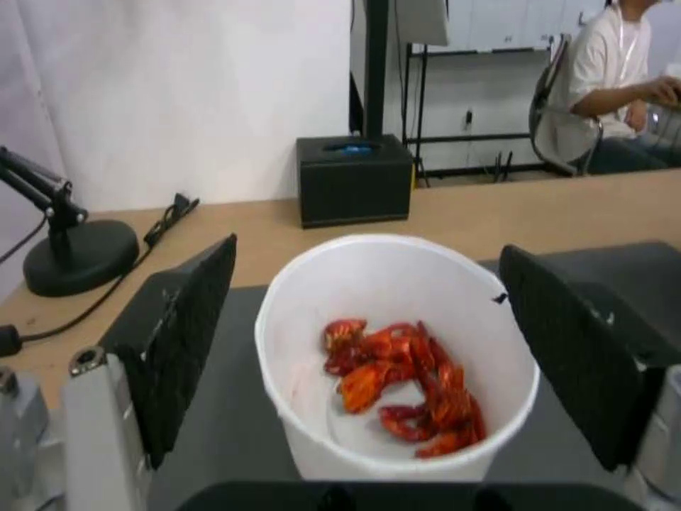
Input: Depth to the red shell scraps near 399,370, please. Report lengths in cm.
Output: Approx. 34.4 centimeters
Input: Report the depth value at the spot at 636,204. Report lengths in cm.
Output: Approx. 72.0 centimeters
Input: Next: the spot at 356,314 or the spot at 492,404, which is closer to the camera?
Output: The spot at 492,404
Input: Estimate depth: the spot at 622,319. Report lengths in cm.
Output: Approx. 8.0 centimeters
Input: Need depth of the spot at 113,118 from the camera. Report lengths in cm.
Output: Approx. 62.4 centimeters
Input: Check which of the spot at 133,62 and the spot at 555,26 is farther from the camera.
Output: The spot at 555,26
